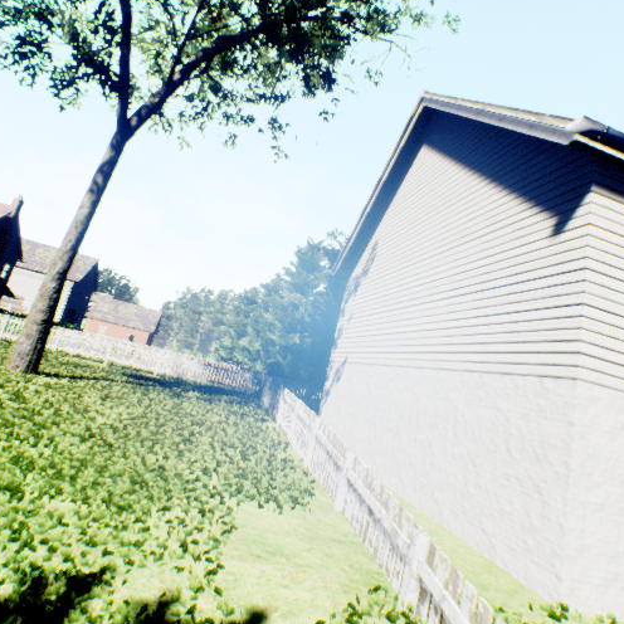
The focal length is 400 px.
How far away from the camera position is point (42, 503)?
171 inches

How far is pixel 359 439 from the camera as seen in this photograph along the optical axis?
11.0 m

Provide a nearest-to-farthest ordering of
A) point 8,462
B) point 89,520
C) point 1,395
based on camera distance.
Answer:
point 89,520, point 8,462, point 1,395

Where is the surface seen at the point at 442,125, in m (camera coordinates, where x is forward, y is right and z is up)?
(10.88, 3.62, 5.21)

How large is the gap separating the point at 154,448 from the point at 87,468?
5.72 ft

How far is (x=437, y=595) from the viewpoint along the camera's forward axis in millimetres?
3529

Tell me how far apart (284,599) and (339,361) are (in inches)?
408

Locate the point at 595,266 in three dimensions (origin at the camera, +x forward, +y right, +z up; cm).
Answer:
(558, 391, 65)

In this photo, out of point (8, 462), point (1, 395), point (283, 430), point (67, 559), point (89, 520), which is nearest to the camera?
point (67, 559)

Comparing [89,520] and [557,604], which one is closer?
[89,520]

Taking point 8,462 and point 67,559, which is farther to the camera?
point 8,462

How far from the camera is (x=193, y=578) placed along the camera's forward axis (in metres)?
3.73

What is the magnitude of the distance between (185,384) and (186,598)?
18.2 meters

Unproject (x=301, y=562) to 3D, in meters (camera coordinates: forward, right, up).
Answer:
(4.42, -0.11, -2.61)

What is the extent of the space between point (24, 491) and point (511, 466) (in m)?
6.20

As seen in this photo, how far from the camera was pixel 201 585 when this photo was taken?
3.71 meters

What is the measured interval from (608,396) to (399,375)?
471 cm

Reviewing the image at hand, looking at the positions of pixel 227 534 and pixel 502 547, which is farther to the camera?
pixel 502 547

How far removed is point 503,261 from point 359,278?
731 centimetres

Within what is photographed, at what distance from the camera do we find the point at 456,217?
9.03 metres

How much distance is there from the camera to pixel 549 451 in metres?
5.45

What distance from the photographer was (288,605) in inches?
146

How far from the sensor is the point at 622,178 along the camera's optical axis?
5896 mm
